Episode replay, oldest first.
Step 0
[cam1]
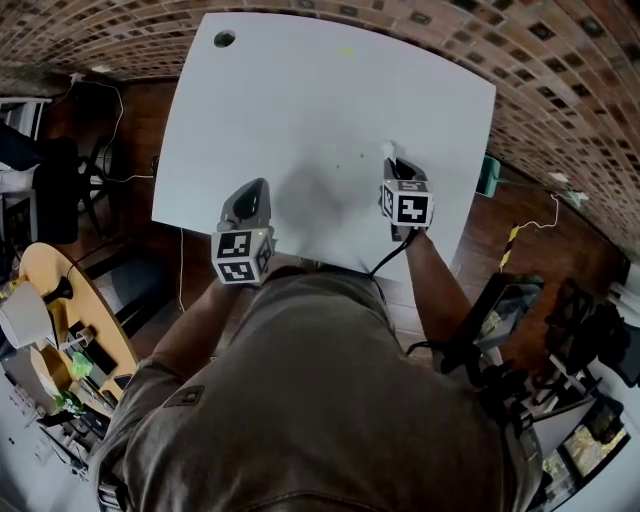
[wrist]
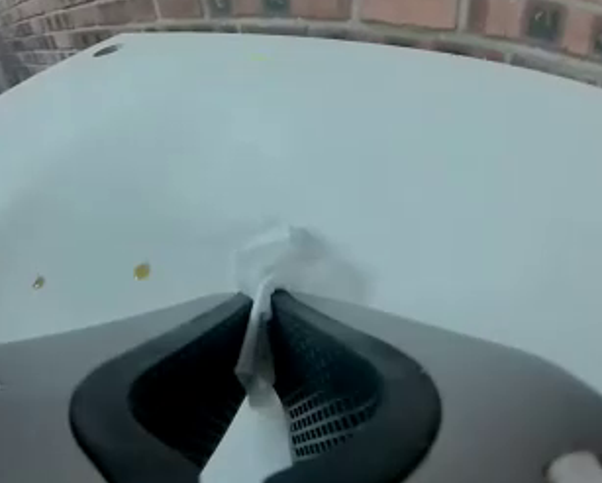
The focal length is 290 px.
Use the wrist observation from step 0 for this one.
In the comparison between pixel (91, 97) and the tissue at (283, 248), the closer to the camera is the tissue at (283, 248).
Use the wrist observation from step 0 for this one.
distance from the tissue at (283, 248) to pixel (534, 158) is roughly 17.1 cm
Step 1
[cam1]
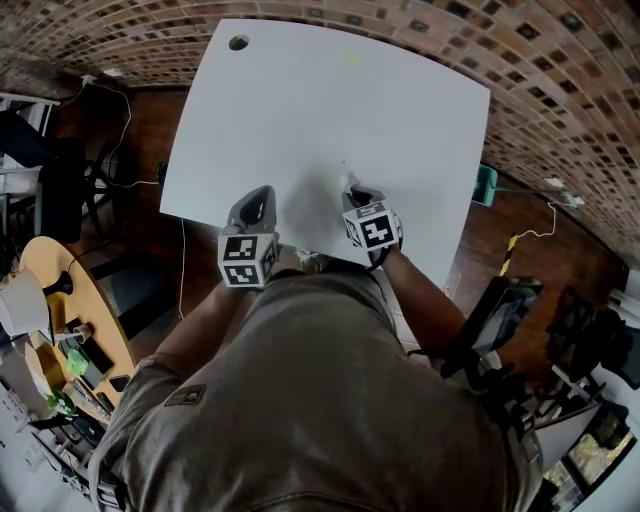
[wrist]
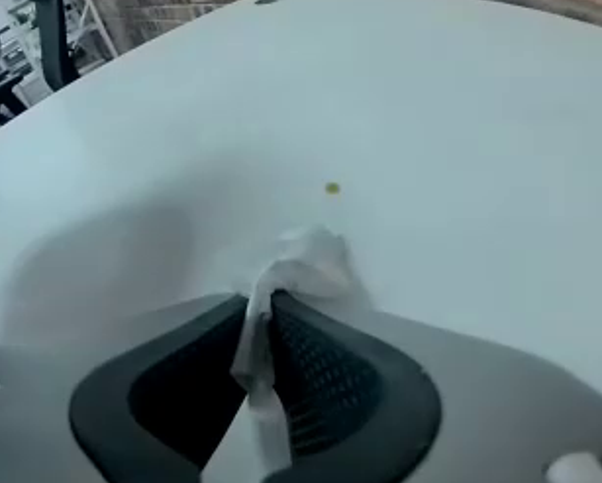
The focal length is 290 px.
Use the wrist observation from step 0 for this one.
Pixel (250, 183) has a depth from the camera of 16.5 cm.
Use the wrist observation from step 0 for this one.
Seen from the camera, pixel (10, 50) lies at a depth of 74.9 cm.
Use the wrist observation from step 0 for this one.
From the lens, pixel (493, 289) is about 12.2 cm away.
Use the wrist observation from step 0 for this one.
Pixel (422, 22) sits 25.9 cm from the camera.
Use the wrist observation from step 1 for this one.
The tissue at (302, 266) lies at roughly 13.5 cm from the camera.
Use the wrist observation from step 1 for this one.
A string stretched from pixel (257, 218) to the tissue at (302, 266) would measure 3.4 cm.
